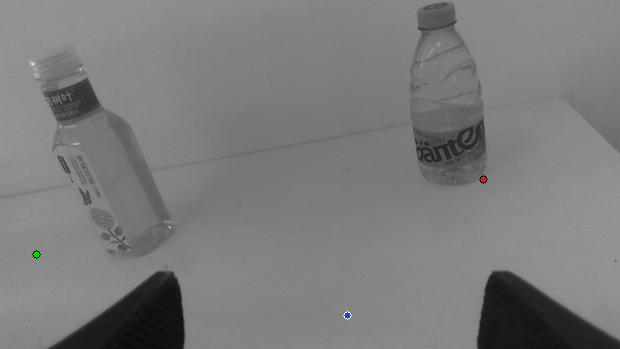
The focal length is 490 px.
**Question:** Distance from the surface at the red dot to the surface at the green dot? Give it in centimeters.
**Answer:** Around 47.8cm

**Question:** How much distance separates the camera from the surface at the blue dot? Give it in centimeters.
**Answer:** Around 34.7cm

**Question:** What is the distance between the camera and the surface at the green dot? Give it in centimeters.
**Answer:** Around 53.8cm

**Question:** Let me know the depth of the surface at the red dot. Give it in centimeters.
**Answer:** Around 46.8cm

